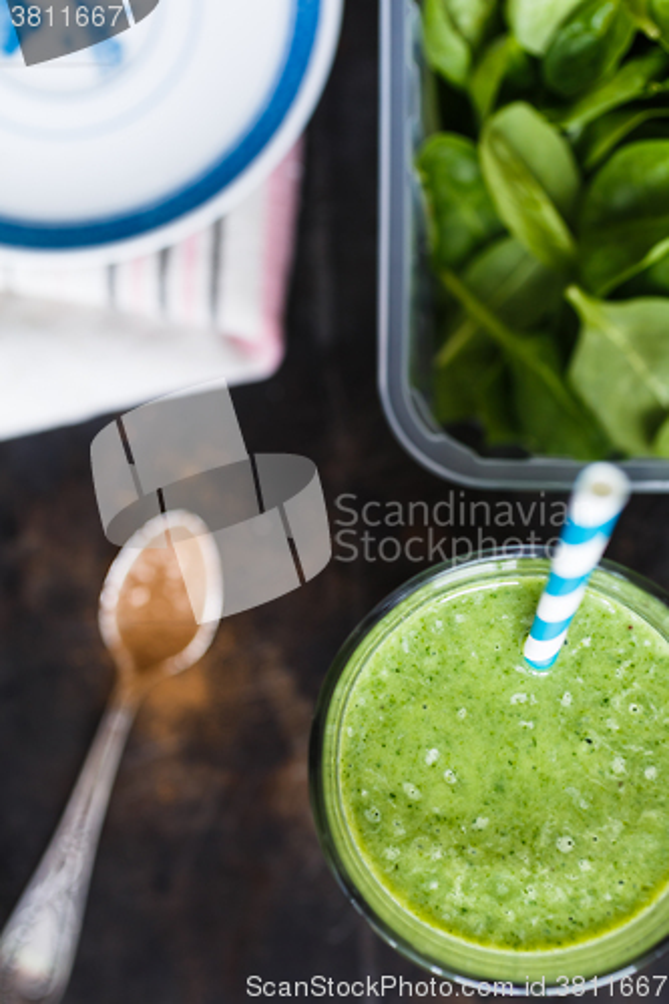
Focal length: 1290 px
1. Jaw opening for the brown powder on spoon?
1.9 cm.
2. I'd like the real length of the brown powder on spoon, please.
3.6 cm.
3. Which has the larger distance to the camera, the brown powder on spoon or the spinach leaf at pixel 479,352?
The brown powder on spoon.
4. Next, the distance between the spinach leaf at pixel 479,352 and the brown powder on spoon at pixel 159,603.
10.5 cm.
